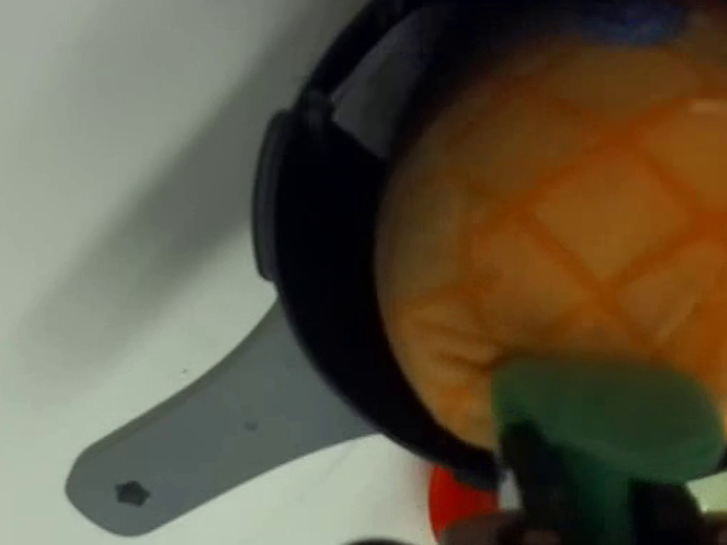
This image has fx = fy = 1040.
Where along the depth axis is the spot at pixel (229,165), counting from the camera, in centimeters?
approximately 26.0 cm
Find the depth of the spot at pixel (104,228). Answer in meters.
approximately 0.268 m
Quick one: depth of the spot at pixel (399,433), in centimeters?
approximately 19.8 cm
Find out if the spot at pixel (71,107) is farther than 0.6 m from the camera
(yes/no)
no
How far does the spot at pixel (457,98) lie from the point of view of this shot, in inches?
approximately 6.7 in
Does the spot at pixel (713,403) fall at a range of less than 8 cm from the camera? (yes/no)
no
